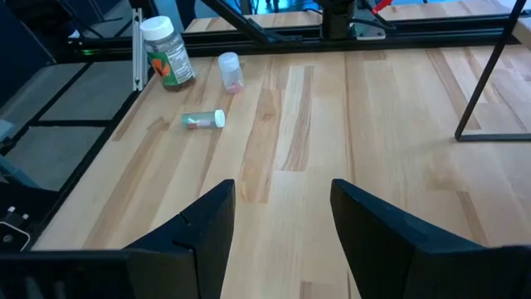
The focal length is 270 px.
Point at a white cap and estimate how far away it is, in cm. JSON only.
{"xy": [158, 26], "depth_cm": 41.5}
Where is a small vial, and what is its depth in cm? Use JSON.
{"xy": [227, 61], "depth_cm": 42.3}
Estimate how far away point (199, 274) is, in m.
0.06
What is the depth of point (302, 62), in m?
0.50
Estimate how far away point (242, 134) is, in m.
0.40
